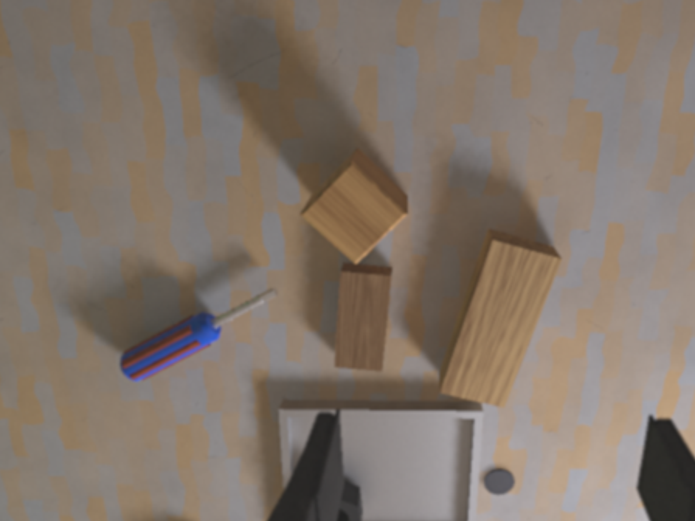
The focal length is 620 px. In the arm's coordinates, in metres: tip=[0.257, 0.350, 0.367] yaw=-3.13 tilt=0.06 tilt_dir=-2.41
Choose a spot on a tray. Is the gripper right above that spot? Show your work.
Tray: pixel (401, 467)
Spot straight below the gripper: (436, 156)
Error right in the image: about -0.023 m
Error up in the image: about -0.227 m
Image right, in the arm's axes = (cos(yaw), sin(yaw)) = (cos(-3.13), sin(-3.13)) = (-1.000, -0.012)
Image up, in the arm's axes = (-sin(yaw), cos(yaw)) = (0.012, -1.000)
Move = error right * image right + error up * image up = -0.023 * (-1.000, -0.012) + (-0.227) * (0.012, -1.000) = (0.020, 0.227) m
Goal = tip + move = (0.257, 0.350) + (0.020, 0.227) = (0.277, 0.577) m
Distance to move = sqrt(0.020^2 + 0.227^2) = 0.228 m
Lined up (within 0.02 m)? 0.228 >= 0.02, so no
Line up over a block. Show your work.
Block: pixel (356, 207)
Spot straight below the gripper: (436, 156)
Error right in the image: about -0.046 m
Error up in the image: about -0.020 m
Image right, in the arm's axes = (cos(yaw), sin(yaw)) = (cos(-3.13), sin(-3.13)) = (-1.000, -0.012)
Image up, in the arm's axes = (-sin(yaw), cos(yaw)) = (0.012, -1.000)
Move = error right * image right + error up * image up = -0.046 * (-1.000, -0.012) + (-0.020) * (0.012, -1.000) = (0.046, 0.021) m
Goal = tip + move = (0.257, 0.350) + (0.046, 0.021) = (0.303, 0.371) m
Distance to move = sqrt(0.046^2 + 0.021^2) = 0.051 m
Lined up before moving (within 0.02 m)? 0.051 >= 0.02, so no
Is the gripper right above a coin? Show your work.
Coin: pixel (498, 481)
Spot straight below the gripper: (436, 156)
Error right in the image: about 0.049 m
Error up in the image: about -0.242 m
Image right, in the arm's axes = (cos(yaw), sin(yaw)) = (cos(-3.13), sin(-3.13)) = (-1.000, -0.012)
Image up, in the arm's axes = (-sin(yaw), cos(yaw)) = (0.012, -1.000)
Move = error right * image right + error up * image up = 0.049 * (-1.000, -0.012) + (-0.242) * (0.012, -1.000) = (-0.052, 0.241) m
Goal = tip + move = (0.257, 0.350) + (-0.052, 0.241) = (0.205, 0.591) m
Distance to move = sqrt((-0.052)^2 + 0.241^2) = 0.247 m
Lined up (within 0.02 m)? 0.247 >= 0.02, so no
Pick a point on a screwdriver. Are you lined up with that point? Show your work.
Screwdriver: pixel (182, 340)
Spot straight below the gripper: (436, 156)
Error right in the image: about -0.159 m
Error up in the image: about -0.114 m
Image right, in the arm's axes = (cos(yaw), sin(yaw)) = (cos(-3.13), sin(-3.13)) = (-1.000, -0.012)
Image up, in the arm's axes = (-sin(yaw), cos(yaw)) = (0.012, -1.000)
Move = error right * image right + error up * image up = -0.159 * (-1.000, -0.012) + (-0.114) * (0.012, -1.000) = (0.158, 0.116) m
Goal = tip + move = (0.257, 0.350) + (0.158, 0.116) = (0.415, 0.466) m
Distance to move = sqrt(0.158^2 + 0.116^2) = 0.196 m
Lined up (within 0.02 m)? 0.196 >= 0.02, so no
